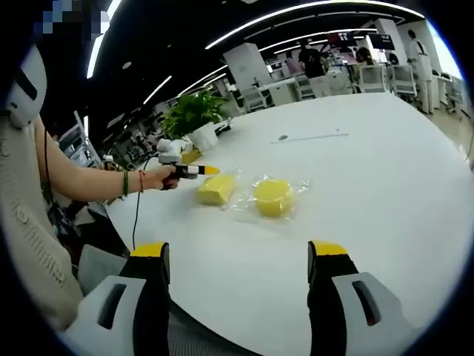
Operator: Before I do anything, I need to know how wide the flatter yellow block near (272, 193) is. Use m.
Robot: Approx. 0.071 metres.
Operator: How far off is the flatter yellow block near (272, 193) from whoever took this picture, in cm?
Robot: Approx. 29.6 centimetres.
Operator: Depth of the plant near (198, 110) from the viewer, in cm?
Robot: Approx. 72.9 centimetres.
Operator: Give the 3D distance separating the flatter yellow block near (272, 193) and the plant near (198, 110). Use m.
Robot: Approx. 0.625 metres.
